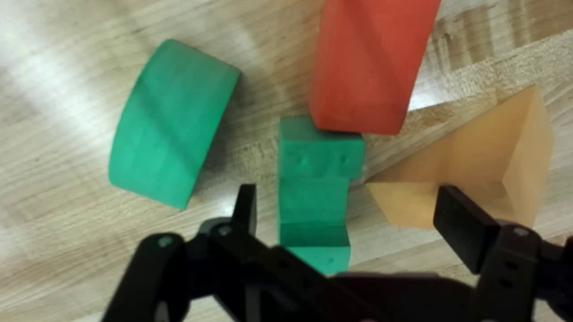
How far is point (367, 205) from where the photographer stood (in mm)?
200

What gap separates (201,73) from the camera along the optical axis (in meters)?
0.15

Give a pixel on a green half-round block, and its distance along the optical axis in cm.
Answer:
[174,124], 13.6 cm

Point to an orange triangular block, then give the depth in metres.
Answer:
(475, 152), 0.159 metres

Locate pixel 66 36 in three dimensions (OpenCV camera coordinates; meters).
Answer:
(-0.105, -0.059, 0.156)

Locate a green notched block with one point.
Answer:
[313,197]

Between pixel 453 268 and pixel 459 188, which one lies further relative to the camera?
pixel 453 268

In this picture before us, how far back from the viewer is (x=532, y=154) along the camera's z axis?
0.510 ft

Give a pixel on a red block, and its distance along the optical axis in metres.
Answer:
(366, 67), 0.128 metres

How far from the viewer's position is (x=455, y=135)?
178 millimetres

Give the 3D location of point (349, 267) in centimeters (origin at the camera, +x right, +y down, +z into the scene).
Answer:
(4.2, 7.1, 21.9)

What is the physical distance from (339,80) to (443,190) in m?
0.07

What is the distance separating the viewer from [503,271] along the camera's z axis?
0.289ft

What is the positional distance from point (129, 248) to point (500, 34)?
23.7 cm

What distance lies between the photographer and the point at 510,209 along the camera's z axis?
146 mm

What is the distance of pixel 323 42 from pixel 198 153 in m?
0.07

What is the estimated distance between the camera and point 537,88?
0.570 ft

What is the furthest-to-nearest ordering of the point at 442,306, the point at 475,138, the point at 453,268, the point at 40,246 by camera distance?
the point at 453,268, the point at 40,246, the point at 475,138, the point at 442,306

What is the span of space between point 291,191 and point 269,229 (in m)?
0.05

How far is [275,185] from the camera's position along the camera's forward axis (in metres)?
0.19

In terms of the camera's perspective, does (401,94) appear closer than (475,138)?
Yes
